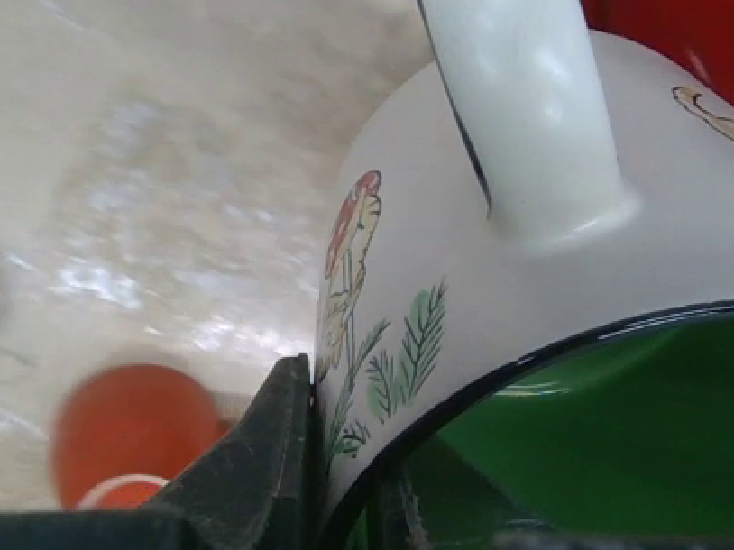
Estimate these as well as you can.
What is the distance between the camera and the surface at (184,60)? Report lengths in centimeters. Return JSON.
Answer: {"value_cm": 26.3}
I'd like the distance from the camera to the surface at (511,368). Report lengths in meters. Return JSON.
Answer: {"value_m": 0.082}
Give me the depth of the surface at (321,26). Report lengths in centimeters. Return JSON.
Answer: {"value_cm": 27.0}
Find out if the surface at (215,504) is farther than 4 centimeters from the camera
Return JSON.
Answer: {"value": true}
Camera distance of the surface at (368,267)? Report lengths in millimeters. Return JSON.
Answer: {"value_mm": 113}
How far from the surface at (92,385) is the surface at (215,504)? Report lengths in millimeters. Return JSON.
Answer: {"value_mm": 224}
